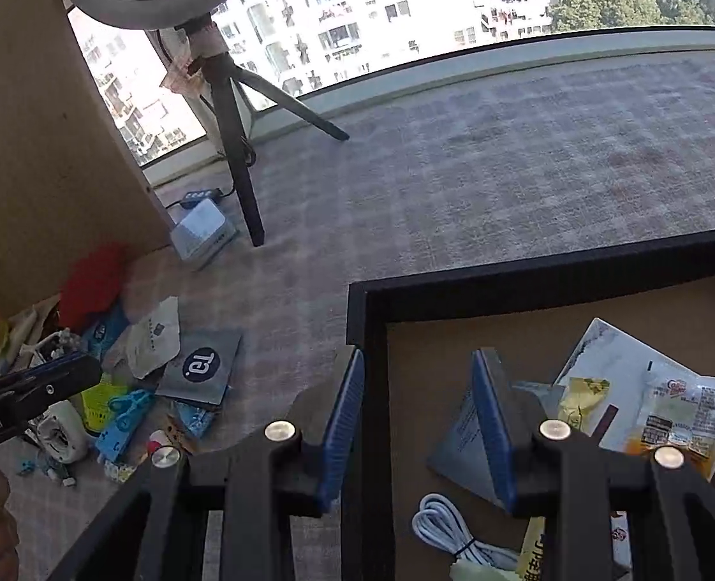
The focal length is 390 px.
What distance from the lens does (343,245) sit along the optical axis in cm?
35.4

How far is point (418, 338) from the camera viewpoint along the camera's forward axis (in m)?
0.28

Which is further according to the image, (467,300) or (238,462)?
(467,300)

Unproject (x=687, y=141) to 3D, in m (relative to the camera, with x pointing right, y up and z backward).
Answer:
(0.343, 0.152, -0.281)

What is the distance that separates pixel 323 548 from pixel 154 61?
55.7 centimetres

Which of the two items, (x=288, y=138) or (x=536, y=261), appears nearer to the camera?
(x=536, y=261)

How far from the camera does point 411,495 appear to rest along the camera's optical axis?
0.752 feet

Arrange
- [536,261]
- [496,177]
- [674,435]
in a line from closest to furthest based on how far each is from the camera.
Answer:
[674,435], [536,261], [496,177]

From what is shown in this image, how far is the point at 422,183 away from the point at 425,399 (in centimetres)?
20.5

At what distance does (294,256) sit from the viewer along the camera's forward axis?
1.203ft

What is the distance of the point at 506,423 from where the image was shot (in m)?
0.08

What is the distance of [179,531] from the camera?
0.06m

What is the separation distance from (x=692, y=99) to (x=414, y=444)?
497 mm

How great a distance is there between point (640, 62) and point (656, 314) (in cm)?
38.9

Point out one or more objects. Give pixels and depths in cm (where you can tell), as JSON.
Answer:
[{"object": "white cable", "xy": [448, 531]}, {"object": "tray", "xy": [543, 269], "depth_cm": 23.1}]

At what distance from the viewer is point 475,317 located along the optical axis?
0.28 meters

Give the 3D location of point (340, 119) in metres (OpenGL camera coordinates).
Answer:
(-0.025, 0.213, -0.461)

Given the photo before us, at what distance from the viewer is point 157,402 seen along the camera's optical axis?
33.6 cm
